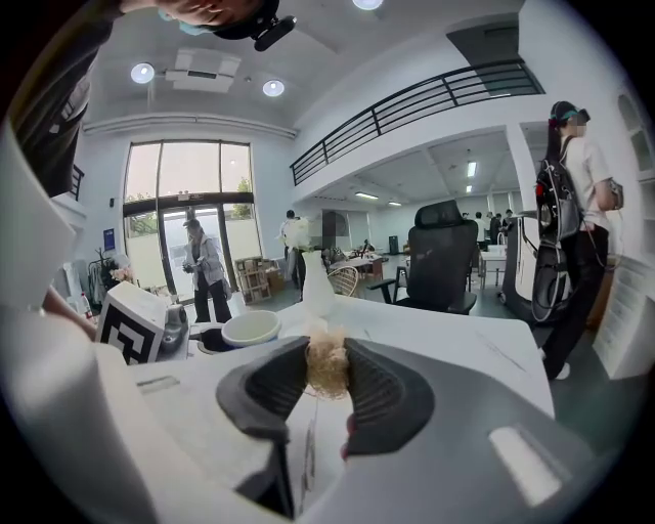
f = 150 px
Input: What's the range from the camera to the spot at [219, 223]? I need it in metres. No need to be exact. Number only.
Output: 3.4
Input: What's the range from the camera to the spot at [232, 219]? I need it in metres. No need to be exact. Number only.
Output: 3.6
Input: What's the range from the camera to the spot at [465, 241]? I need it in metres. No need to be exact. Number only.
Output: 0.8
